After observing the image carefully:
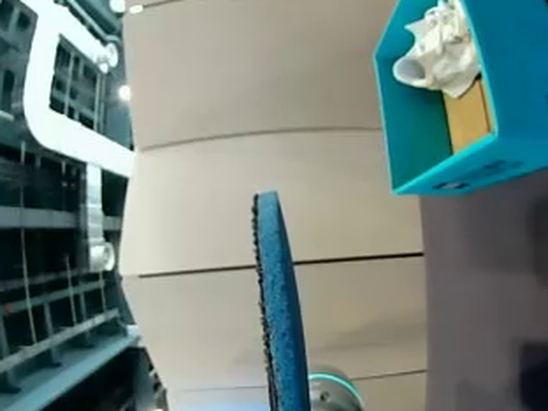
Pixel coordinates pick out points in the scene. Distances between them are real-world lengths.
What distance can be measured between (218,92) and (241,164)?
0.407m

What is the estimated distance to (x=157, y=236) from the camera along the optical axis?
1.678m

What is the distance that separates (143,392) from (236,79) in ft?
21.621

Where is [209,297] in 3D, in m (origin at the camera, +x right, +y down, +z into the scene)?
(-0.298, 0.415, 1.641)

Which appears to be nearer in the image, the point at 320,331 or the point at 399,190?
the point at 399,190

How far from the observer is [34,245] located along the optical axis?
510.2 centimetres

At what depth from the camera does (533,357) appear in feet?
1.309

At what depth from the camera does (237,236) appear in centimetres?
166.3

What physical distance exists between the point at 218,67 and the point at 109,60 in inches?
197.09

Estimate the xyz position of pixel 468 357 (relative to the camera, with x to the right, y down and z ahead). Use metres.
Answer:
(0.382, 0.285, 0.607)

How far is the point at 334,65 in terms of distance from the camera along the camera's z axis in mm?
1799

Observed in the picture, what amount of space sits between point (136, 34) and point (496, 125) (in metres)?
1.911

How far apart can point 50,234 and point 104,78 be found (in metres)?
2.858

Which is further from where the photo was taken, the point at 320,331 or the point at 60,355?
the point at 60,355

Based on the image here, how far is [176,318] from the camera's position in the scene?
1682 mm

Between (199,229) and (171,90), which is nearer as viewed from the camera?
(199,229)

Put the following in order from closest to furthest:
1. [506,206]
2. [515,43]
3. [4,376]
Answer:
[515,43] < [506,206] < [4,376]

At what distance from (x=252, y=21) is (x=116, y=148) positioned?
4903mm

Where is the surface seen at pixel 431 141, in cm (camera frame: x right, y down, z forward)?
(29.8, -13.4, 66.5)

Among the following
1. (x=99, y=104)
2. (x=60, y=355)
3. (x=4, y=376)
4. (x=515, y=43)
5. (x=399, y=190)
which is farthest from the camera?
(x=99, y=104)

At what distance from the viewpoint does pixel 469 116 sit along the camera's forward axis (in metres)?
0.582

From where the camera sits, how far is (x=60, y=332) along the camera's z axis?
540.6 centimetres

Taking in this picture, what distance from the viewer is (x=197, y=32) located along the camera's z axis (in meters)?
1.746
